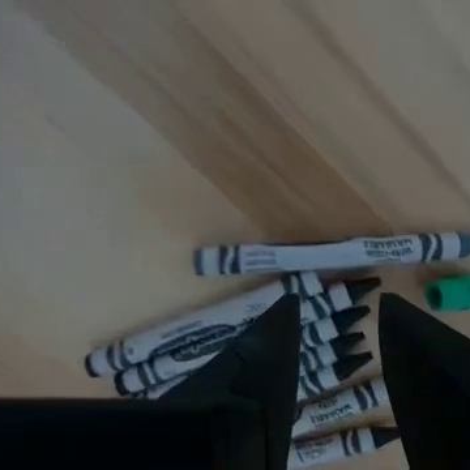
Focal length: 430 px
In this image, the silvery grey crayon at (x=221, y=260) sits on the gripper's left.
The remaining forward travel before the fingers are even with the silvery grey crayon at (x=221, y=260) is 2.3 cm.
